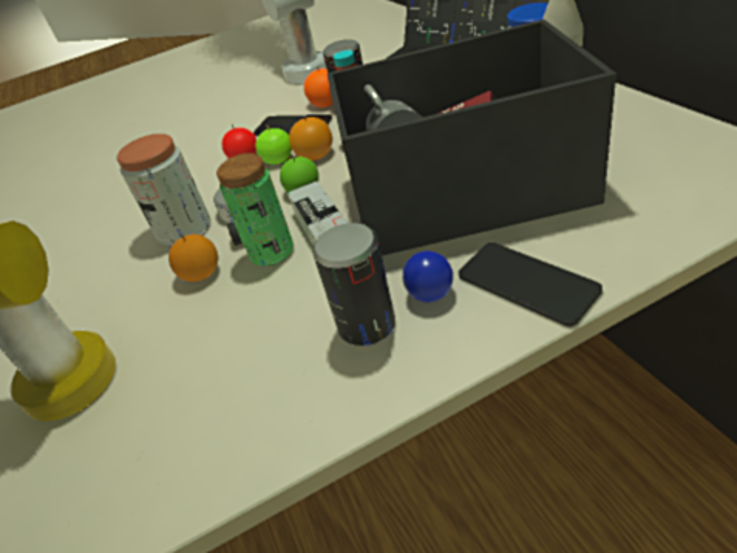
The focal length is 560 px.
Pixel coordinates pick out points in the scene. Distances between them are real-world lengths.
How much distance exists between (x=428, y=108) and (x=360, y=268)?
0.365m

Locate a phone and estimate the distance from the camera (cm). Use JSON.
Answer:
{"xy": [532, 283], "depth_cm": 61.9}

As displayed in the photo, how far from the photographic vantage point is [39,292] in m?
0.547

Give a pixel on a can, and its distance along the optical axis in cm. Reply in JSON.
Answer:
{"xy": [356, 283], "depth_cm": 54.2}

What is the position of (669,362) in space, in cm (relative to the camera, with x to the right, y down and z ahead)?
(66.5, 18.8, 127.4)

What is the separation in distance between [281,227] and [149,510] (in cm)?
35.2

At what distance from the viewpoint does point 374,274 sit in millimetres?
548

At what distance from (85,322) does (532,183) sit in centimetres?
59.1

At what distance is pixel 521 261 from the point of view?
647 millimetres

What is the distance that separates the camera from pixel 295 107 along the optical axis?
1.099 metres

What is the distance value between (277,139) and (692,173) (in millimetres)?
595

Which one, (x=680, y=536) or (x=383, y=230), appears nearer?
(x=383, y=230)

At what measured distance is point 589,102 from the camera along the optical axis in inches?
24.14

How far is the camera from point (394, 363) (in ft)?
1.911

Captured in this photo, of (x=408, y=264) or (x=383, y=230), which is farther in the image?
(x=383, y=230)

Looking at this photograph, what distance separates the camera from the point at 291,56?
116.4cm

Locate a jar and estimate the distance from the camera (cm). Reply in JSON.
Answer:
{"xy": [163, 187], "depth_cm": 74.7}

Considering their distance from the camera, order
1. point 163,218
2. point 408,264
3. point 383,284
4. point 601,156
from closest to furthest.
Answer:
1. point 383,284
2. point 408,264
3. point 601,156
4. point 163,218

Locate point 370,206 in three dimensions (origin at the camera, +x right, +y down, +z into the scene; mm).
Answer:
(1, -83, 661)

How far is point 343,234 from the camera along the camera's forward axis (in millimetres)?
557
